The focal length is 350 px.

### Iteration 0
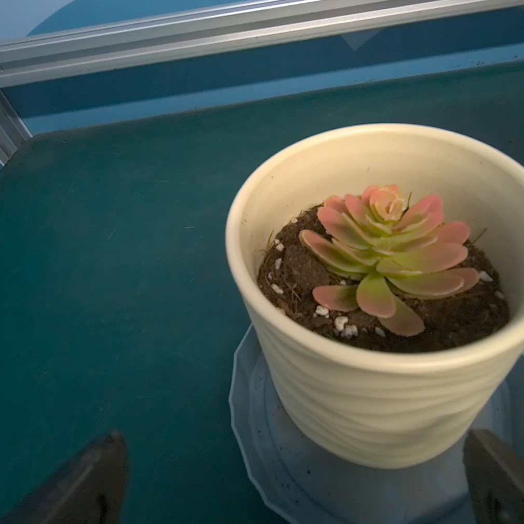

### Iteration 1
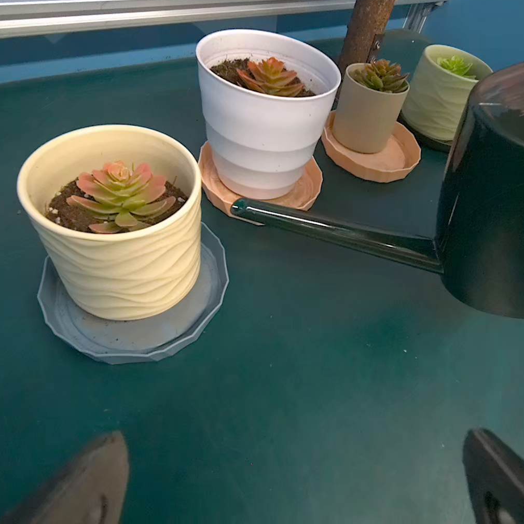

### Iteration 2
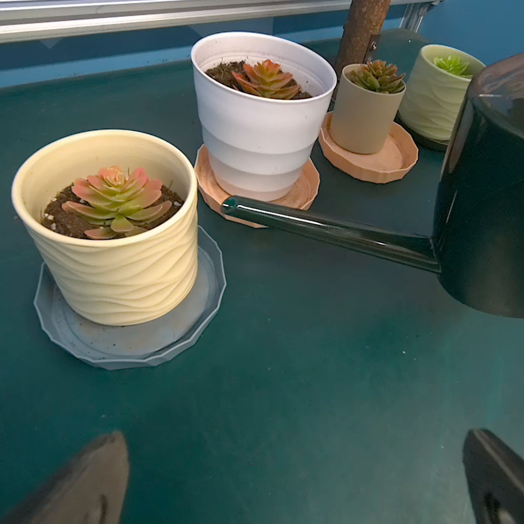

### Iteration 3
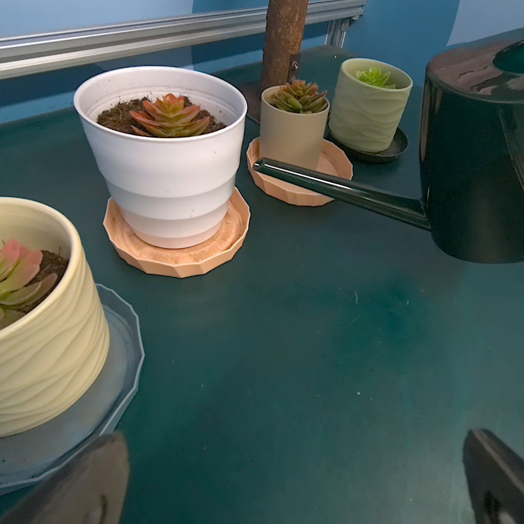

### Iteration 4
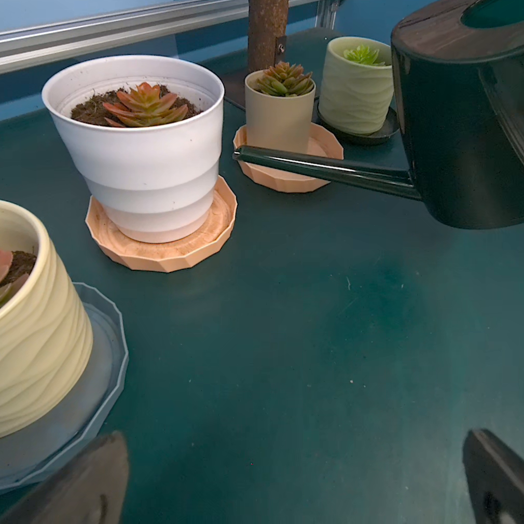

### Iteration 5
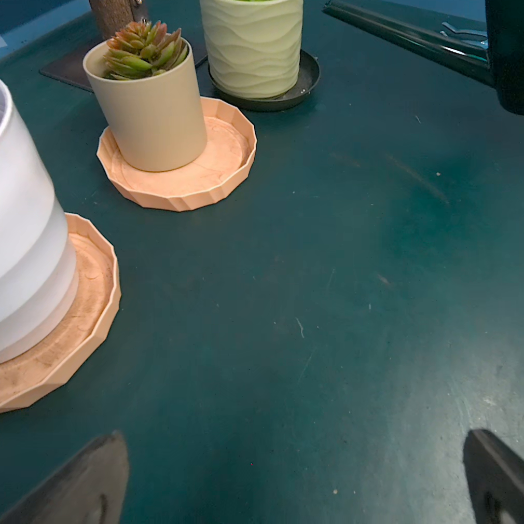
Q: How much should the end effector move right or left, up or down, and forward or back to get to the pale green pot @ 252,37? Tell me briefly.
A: 43 mm to the left, 94 mm up and 318 mm forward, gripper frame.
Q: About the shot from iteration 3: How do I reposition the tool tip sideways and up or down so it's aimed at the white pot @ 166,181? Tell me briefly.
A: Shift 98 mm to the left and 2 mm up.
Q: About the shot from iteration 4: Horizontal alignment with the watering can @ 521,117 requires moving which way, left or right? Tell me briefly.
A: I'd say right.
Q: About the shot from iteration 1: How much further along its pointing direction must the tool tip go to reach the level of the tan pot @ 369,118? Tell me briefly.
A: Roughly 379 mm.
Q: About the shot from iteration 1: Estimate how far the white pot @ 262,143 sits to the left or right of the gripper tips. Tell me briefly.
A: 30 mm to the left, approximately.
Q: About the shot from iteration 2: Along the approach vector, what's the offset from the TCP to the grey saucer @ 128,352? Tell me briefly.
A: The grey saucer @ 128,352: 124 mm.
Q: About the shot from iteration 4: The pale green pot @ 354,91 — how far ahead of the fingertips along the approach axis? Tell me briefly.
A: Roughly 422 mm.
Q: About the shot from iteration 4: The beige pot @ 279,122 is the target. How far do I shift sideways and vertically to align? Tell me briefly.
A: Correction is 20 mm to the left and 15 mm up.
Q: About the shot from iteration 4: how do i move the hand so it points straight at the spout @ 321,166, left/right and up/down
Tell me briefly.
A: 21 mm to the right and 2 mm up, then it's aligned.
